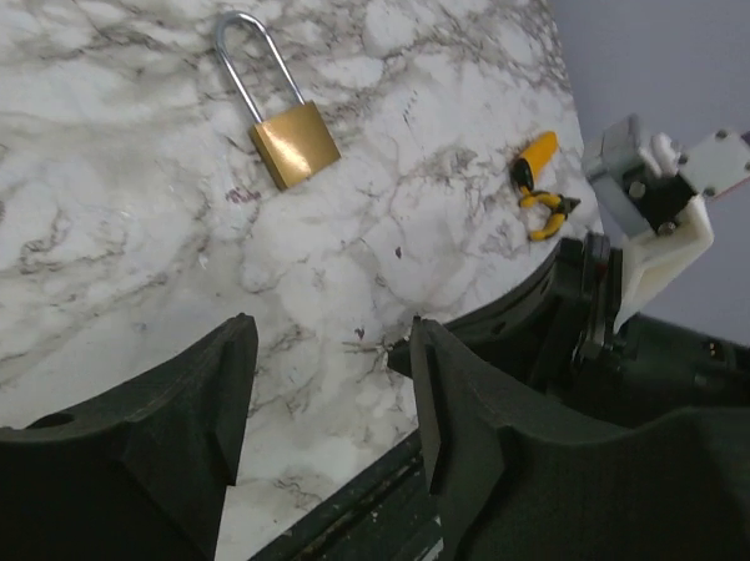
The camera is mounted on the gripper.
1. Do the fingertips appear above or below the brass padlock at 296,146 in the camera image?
Below
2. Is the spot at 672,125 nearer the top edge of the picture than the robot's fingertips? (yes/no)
Yes
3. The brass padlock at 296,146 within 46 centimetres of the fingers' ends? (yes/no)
Yes
